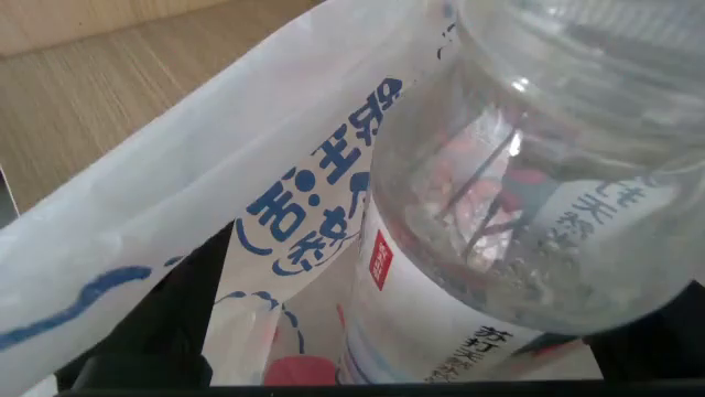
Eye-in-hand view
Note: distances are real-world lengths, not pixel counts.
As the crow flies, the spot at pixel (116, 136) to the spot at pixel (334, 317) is 8 in.
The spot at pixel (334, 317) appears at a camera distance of 8 in.
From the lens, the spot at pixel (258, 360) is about 7 in away.
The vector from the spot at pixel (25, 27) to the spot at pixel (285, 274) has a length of 13 in.
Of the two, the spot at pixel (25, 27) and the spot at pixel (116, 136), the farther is the spot at pixel (25, 27).
